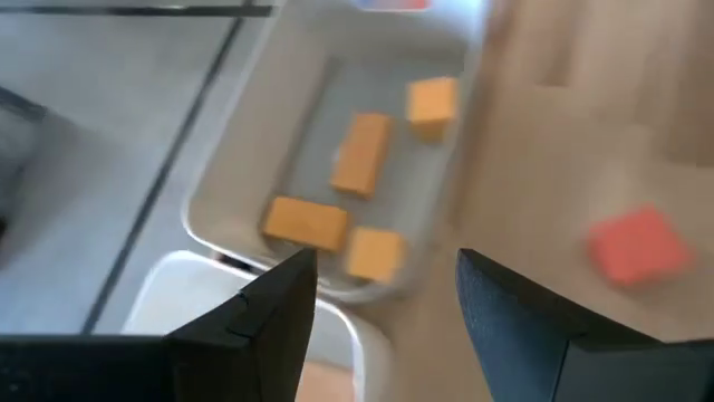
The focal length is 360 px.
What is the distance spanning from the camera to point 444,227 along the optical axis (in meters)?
0.241

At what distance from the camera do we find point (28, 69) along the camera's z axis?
2.576 m

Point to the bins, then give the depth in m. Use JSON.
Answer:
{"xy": [384, 293], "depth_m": 0.230}

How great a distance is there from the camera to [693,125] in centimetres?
20.8

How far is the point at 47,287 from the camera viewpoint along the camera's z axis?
5.571ft

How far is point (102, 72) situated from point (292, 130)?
260.0cm

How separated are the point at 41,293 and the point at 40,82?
1626 mm

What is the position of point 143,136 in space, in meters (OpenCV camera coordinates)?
(-1.113, -0.347, 1.845)

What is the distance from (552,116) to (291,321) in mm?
231

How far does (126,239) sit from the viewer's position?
1616 millimetres

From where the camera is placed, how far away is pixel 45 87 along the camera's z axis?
7.904 feet

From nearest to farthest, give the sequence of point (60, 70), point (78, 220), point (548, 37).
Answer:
point (548, 37) → point (78, 220) → point (60, 70)

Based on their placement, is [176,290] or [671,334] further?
[176,290]

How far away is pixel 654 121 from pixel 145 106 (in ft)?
7.289

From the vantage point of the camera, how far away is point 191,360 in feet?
0.131

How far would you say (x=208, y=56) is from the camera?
1892mm

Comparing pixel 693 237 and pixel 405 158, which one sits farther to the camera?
pixel 405 158

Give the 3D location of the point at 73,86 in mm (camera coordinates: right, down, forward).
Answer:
(-1836, -754, 2288)
